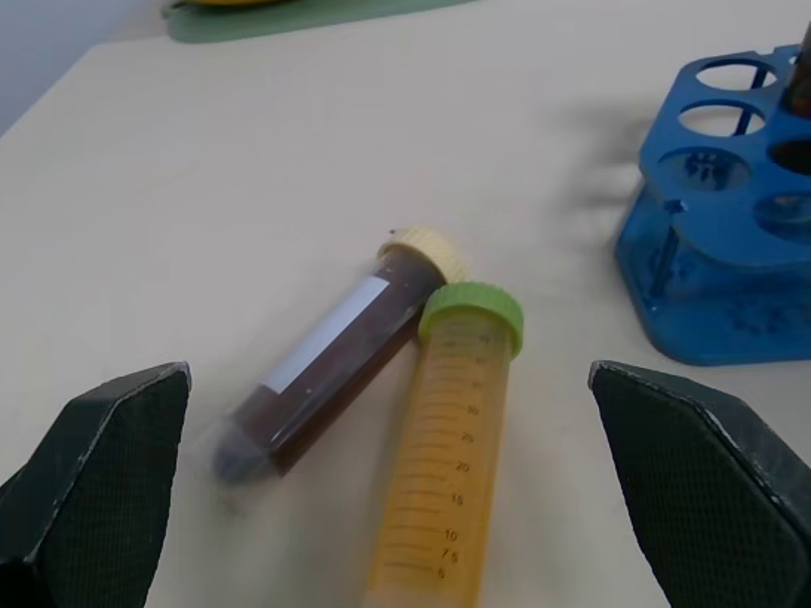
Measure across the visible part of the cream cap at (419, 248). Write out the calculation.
Actual span ≈ 3.0 cm
Edge pixels: (390, 237), (466, 266)
Span in pixels = √((466 − 390)² + (266 − 237)²) = 81 px
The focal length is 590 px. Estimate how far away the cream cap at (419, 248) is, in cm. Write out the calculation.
Depth = focal length × actual span / span in pixels = 590 × 3.0 / 81 = 21.9 cm
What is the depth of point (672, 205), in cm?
18.8
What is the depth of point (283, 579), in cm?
16.2
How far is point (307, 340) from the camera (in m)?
0.199
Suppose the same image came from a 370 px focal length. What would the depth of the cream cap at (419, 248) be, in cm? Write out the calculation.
Depth = focal length × actual span / span in pixels = 370 × 3.0 / 81 = 13.7 cm
